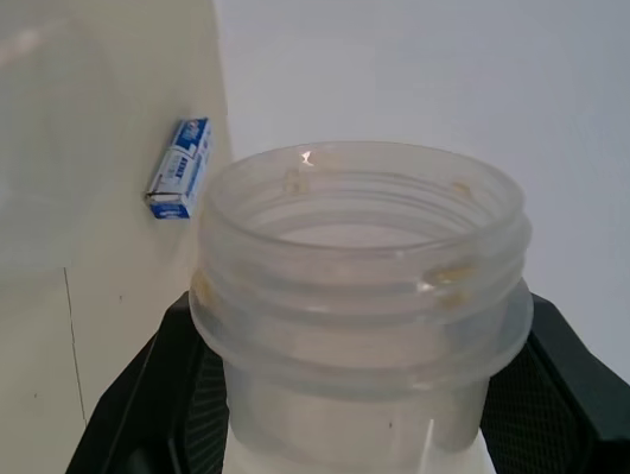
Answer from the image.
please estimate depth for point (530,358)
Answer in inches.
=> 2.7 in
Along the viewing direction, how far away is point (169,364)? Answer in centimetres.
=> 6.4 cm
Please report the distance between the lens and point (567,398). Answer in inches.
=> 2.4 in
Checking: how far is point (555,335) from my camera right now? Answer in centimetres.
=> 7.0 cm
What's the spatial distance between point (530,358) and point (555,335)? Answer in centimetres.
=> 0.6 cm
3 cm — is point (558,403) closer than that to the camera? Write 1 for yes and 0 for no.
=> 0
